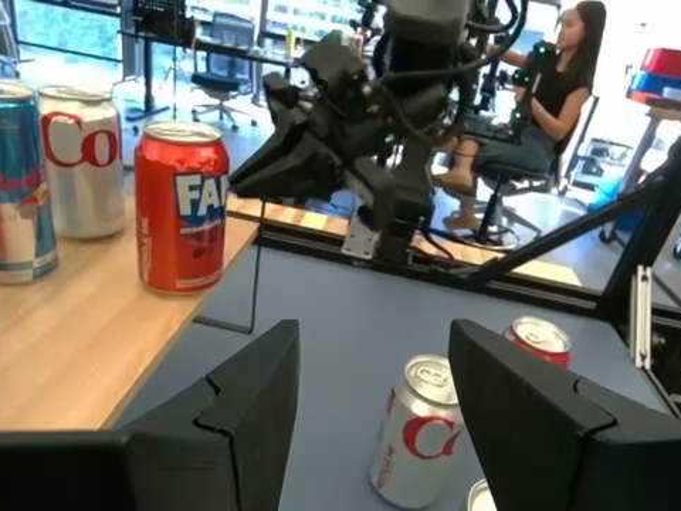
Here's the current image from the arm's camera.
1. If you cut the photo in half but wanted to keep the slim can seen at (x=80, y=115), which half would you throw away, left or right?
right
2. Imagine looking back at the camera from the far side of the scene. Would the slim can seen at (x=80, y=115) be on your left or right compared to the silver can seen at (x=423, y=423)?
right
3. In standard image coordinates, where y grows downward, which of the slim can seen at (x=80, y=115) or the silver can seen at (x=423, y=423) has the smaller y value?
the slim can
